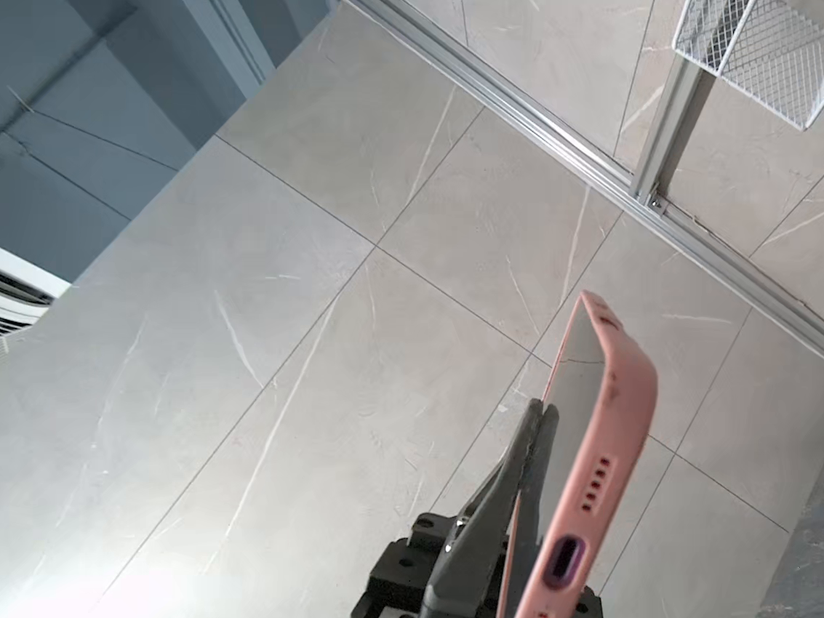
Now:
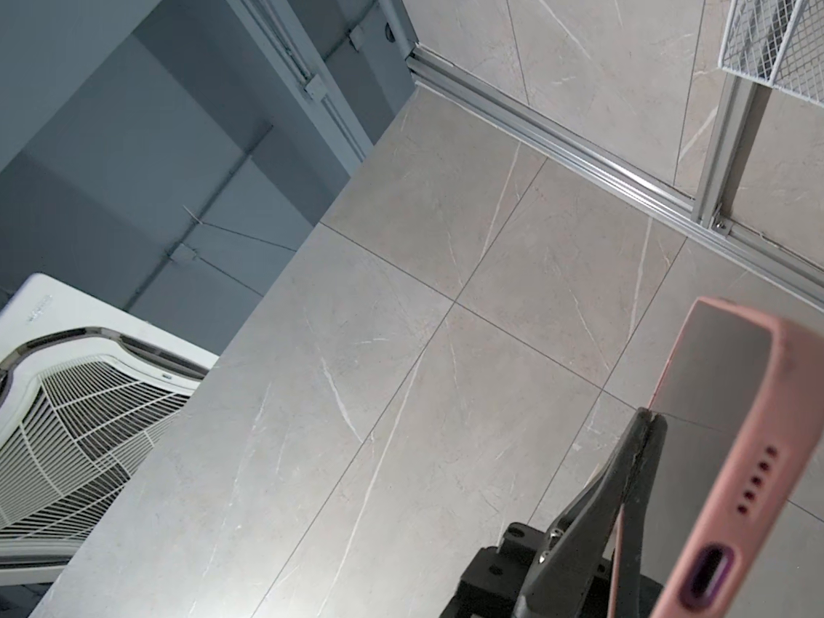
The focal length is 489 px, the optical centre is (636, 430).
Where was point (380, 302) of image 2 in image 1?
[287, 235]
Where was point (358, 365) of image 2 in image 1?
[259, 302]
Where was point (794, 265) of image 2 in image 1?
[722, 251]
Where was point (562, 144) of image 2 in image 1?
[501, 95]
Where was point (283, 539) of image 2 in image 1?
[162, 488]
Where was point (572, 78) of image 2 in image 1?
[517, 28]
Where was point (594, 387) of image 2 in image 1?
[522, 350]
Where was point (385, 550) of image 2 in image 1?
[286, 503]
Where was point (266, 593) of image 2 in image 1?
[140, 546]
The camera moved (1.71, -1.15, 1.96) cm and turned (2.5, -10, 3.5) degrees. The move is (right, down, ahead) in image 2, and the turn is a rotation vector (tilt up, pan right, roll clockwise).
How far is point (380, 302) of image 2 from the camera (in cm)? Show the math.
In image 1: (287, 235)
Lens distortion: small, but non-square pixels can throw off triangulation
Depth ≈ 70.8 cm
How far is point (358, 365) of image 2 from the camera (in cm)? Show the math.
In image 1: (259, 302)
Lens distortion: small, but non-square pixels can throw off triangulation
Depth ≈ 68.6 cm
